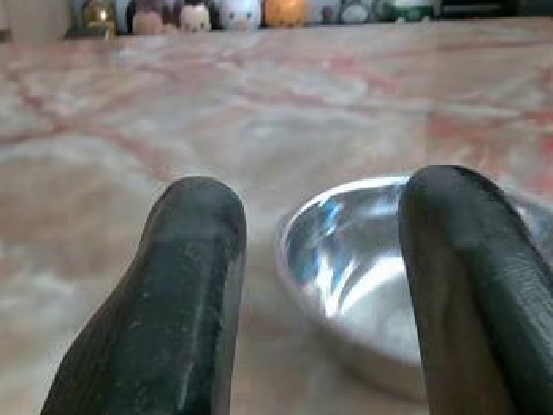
Q: Now find how far the bowl at (366,273) is from the spot at pixel (67,312). A rough figure will do.
A: My estimate is 159 millimeters.
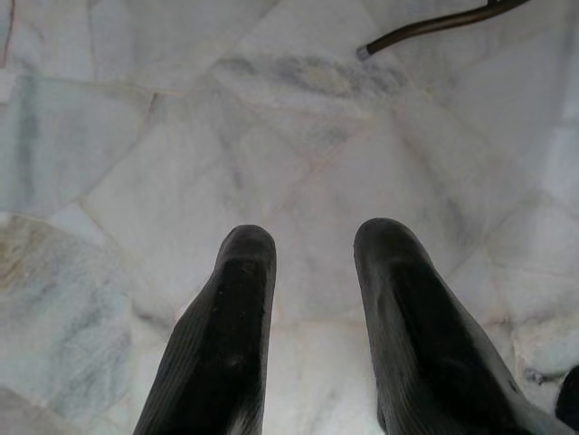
Q: Now find how far the table leg at (433,24) is from the spot at pixel (574,298). A rough figure will do.
A: My estimate is 539 millimeters.
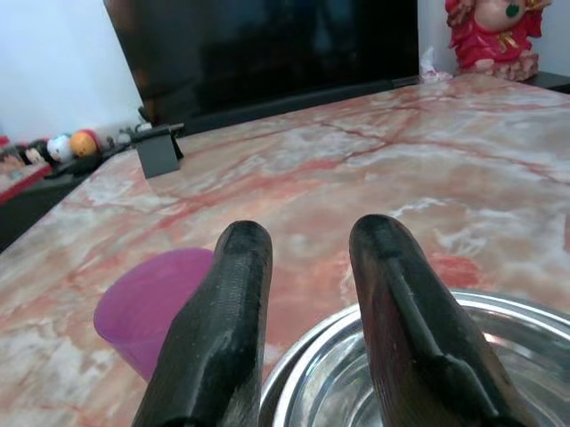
Q: Now find how far the purple cup at (150,306) is from the spot at pixel (493,221). A rough figure will do.
A: My estimate is 300 millimeters.
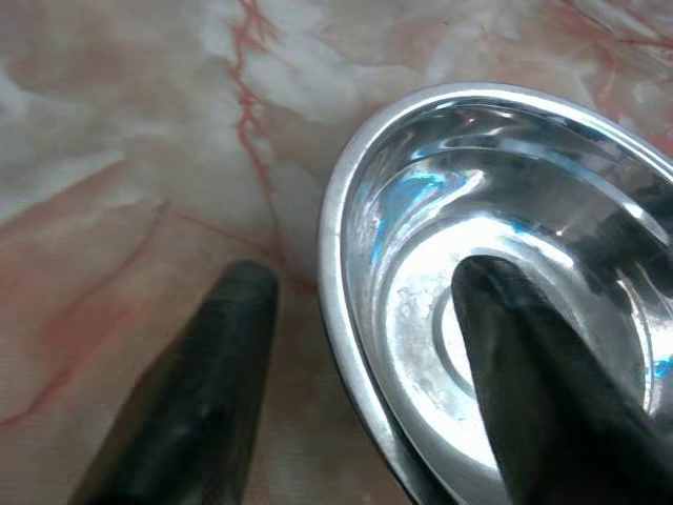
Q: Now find how far the spot at pixel (38,324) is from the steel bowl at (547,216). A rough figure will do.
A: My estimate is 177 millimeters.
